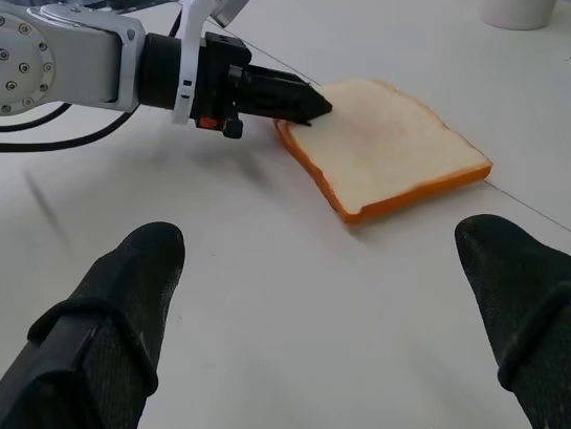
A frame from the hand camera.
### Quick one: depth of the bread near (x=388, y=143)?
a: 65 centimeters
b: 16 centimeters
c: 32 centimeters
c

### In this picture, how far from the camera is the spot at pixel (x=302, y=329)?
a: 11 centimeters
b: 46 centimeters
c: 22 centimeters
c

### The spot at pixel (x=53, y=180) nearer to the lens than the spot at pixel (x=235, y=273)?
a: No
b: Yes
a

